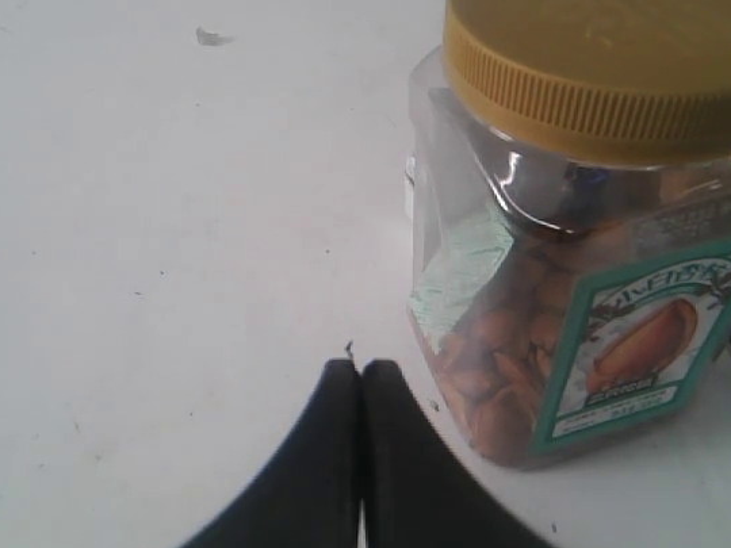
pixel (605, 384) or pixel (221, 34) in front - pixel (605, 384)
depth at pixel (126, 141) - 39.4 centimetres
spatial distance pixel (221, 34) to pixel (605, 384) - 38.4 centimetres
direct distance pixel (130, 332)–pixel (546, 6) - 22.1 centimetres
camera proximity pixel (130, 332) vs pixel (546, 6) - pixel (546, 6)
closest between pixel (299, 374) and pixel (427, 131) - pixel (427, 131)
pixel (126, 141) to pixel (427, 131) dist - 25.7 centimetres
